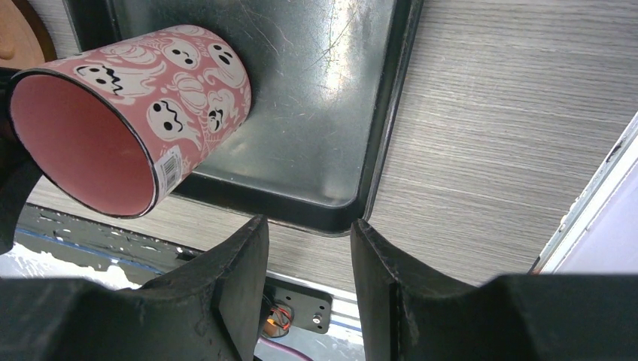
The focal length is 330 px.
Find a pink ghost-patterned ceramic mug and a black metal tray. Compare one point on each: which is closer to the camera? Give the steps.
Pink ghost-patterned ceramic mug: pixel (127, 109), depth ≈ 15.0 cm
Black metal tray: pixel (293, 171), depth ≈ 28.4 cm
Compare the depths: 15.0 < 28.4
Closer: pink ghost-patterned ceramic mug
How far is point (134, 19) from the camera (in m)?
0.245
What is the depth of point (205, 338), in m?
0.063
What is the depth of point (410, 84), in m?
0.217
